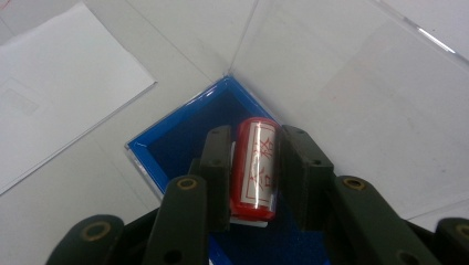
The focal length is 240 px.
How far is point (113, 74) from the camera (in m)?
0.18
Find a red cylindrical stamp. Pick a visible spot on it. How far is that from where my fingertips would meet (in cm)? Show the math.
Where the fingertips would meet: at (253, 146), depth ~ 11.2 cm
Red cylindrical stamp: at (254, 172), depth ~ 9.3 cm
Forward = object depth - fingertip depth = 9.3 - 11.2 = -1.9 cm
Right of the fingertips ~ -0.1 cm
Down from the fingertips ~ 0.9 cm
Straight-line distance = sqrt(forward**2 + right**2 + down**2) = sqrt((-1.9)**2 + (-0.1)**2 + 0.9**2) = 2.1 cm
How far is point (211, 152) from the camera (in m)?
0.09
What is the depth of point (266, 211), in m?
0.09
